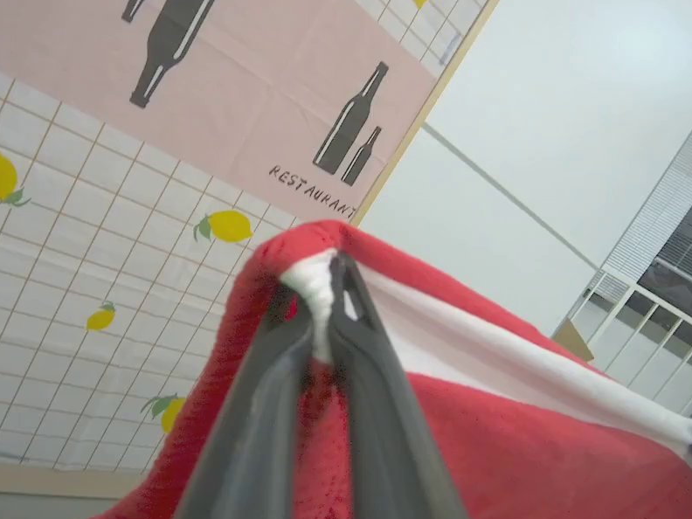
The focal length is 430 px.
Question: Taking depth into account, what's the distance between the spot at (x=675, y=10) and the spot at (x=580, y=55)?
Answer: Roughly 35.5 centimeters.

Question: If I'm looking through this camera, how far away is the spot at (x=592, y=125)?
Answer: Its depth is about 112.9 centimeters.

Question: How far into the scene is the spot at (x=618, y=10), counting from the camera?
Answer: Close to 98.0 centimeters.

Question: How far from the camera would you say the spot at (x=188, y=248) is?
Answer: Somewhere near 59.2 centimeters.

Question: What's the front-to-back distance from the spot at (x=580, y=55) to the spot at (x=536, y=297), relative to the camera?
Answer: By about 42.0 centimeters.

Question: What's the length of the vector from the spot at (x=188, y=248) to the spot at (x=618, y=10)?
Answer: It's about 108.4 centimeters.

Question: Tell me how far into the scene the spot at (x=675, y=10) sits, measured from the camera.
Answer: 108.6 centimeters.

